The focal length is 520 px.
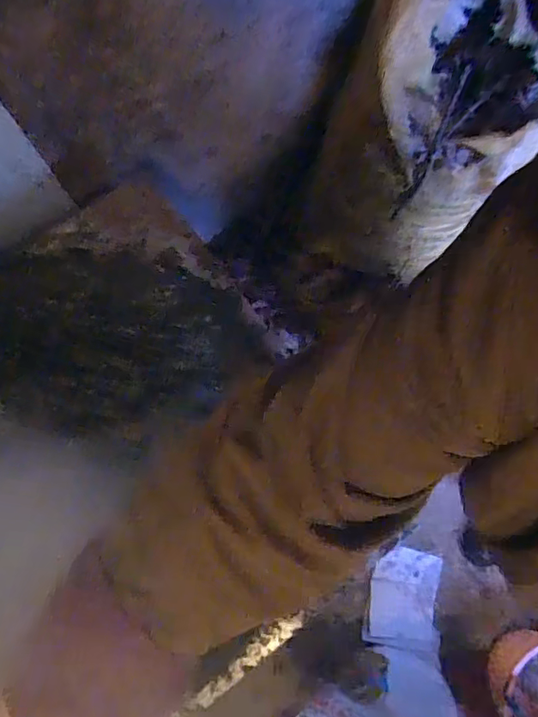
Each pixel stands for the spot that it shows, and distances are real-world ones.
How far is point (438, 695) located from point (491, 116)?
3.735ft

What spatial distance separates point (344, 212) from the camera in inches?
44.95

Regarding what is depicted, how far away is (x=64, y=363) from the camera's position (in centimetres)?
64.6

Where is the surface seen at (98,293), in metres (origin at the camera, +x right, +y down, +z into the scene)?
(-0.224, -0.087, 0.691)

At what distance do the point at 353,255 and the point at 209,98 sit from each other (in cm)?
50.5

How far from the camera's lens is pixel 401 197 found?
1047mm

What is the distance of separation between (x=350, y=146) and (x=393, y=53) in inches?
6.70

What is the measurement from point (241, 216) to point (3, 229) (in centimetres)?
56.0

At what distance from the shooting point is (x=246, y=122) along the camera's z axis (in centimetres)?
108.6

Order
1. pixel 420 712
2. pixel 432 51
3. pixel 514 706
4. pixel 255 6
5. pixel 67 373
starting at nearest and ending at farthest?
pixel 67 373, pixel 255 6, pixel 432 51, pixel 420 712, pixel 514 706

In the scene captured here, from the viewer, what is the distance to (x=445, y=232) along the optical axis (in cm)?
113.9

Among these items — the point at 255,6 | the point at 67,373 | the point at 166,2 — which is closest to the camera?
the point at 67,373

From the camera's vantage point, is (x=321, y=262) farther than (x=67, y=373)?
Yes

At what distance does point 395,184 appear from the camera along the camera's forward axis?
1.03 meters

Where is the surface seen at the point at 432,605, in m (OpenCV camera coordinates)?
(0.398, 0.596, 1.295)

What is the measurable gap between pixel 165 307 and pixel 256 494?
1.521 feet

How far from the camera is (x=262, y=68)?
997 mm

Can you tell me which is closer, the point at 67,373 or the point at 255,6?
the point at 67,373

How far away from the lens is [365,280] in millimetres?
1322

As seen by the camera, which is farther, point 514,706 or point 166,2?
point 514,706

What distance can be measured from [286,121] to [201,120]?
0.19 meters

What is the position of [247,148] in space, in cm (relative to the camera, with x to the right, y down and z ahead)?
(-4.5, -44.7, 109.2)

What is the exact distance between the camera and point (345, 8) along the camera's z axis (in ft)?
3.19
